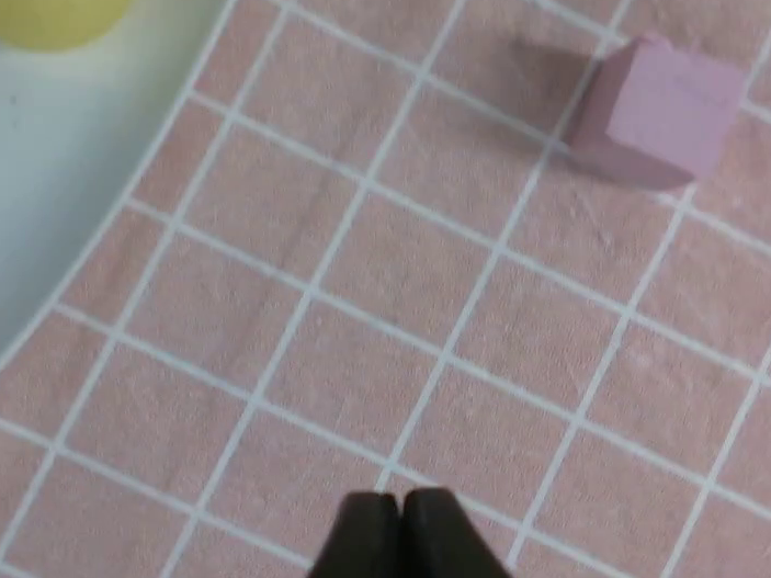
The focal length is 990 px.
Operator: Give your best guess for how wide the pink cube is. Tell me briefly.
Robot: Best guess: 1.7 in.
